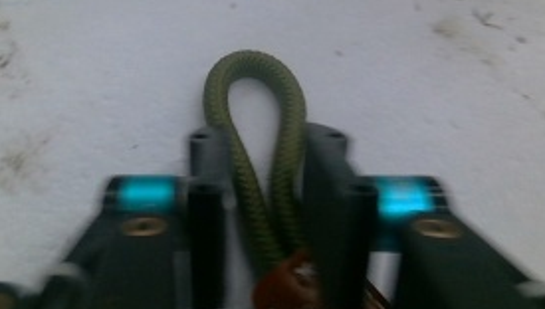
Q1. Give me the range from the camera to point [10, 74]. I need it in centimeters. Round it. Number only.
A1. 12

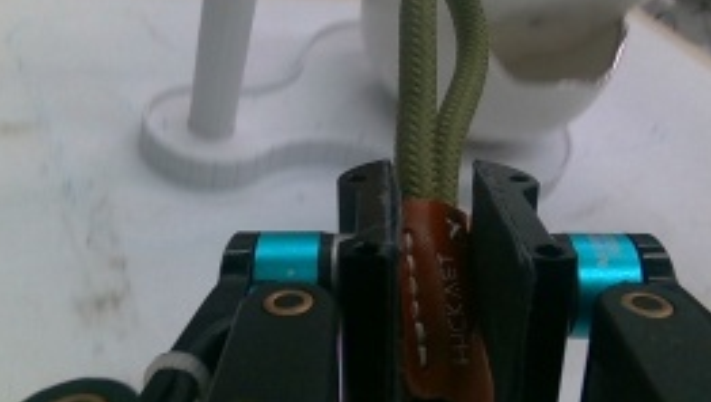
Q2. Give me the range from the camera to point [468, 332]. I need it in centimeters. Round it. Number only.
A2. 9

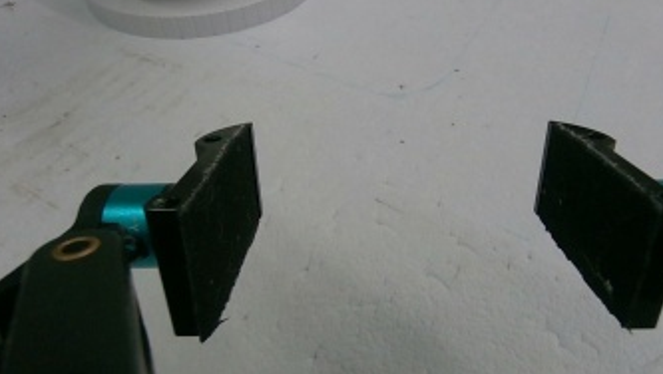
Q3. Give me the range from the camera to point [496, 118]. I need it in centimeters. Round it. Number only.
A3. 21

